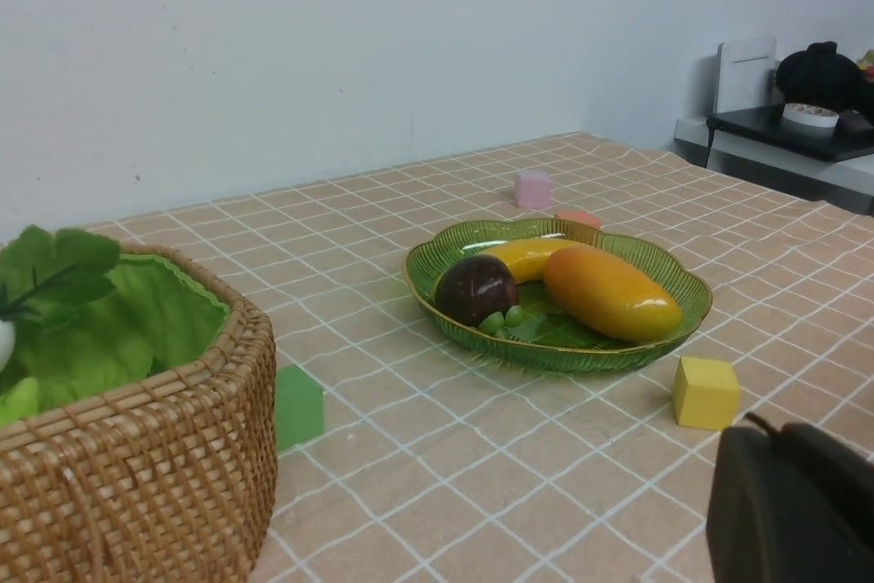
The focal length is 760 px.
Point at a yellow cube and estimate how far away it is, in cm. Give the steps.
Location: (704, 392)
Edge pixels: (702, 429), (711, 359)
Apparent size = sqrt((711 - 702)**2 + (429 - 359)**2) = 71 px
Physical size ~ 5.0 cm
Distance = focal length * physical size / apparent size = 760 * 5.0 / 71 = 53.5 cm
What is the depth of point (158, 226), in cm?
77.8
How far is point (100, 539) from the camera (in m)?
0.290
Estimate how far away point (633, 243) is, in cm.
70.7
